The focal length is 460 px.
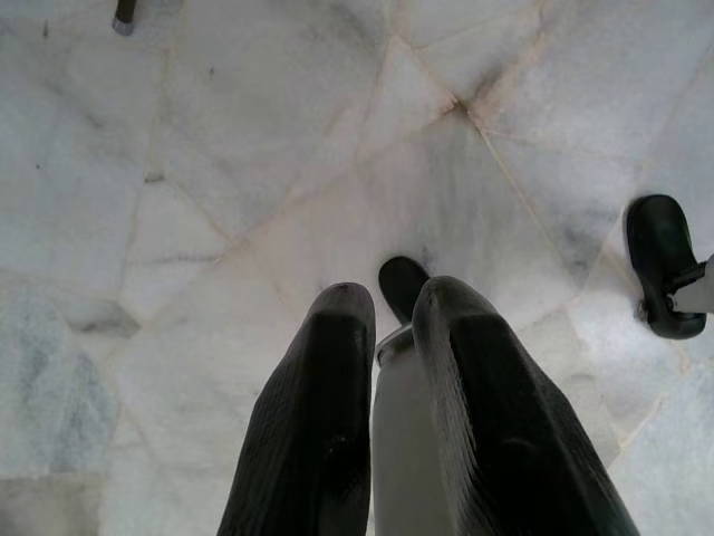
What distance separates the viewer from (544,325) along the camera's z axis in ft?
2.140

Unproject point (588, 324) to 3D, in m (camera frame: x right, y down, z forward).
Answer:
(0.329, 0.081, 0.647)

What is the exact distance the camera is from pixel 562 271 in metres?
0.643

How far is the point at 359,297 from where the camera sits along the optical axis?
0.090 meters

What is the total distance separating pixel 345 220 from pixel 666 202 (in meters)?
0.447

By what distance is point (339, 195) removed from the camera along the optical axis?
0.669 metres

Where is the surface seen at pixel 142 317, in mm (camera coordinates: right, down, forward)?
(-352, 80, 721)

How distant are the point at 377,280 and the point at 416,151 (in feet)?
0.647

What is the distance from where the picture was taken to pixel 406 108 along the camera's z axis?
2.130 ft

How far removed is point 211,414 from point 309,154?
1.442ft

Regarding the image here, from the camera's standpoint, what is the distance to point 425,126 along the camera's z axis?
0.648 m

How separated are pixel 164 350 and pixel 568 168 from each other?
2.207 feet

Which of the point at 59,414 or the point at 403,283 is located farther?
the point at 59,414

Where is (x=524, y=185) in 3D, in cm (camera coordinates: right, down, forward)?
(23.4, -11.7, 63.9)

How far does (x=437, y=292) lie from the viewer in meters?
0.090

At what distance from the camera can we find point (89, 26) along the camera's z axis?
702 mm

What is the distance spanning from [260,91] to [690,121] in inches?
23.99

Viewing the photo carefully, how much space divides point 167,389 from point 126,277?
192 mm

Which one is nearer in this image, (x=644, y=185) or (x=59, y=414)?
(x=644, y=185)

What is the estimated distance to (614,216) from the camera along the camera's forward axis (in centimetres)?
63.0
